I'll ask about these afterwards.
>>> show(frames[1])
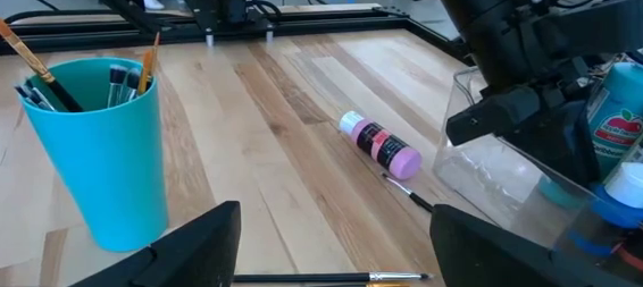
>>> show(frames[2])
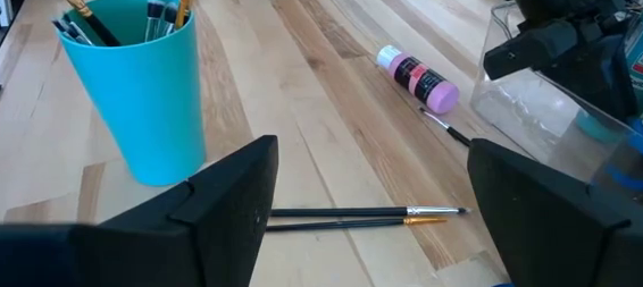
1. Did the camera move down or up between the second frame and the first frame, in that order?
up
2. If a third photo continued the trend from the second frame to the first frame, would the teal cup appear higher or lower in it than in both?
lower
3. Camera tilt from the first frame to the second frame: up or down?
down
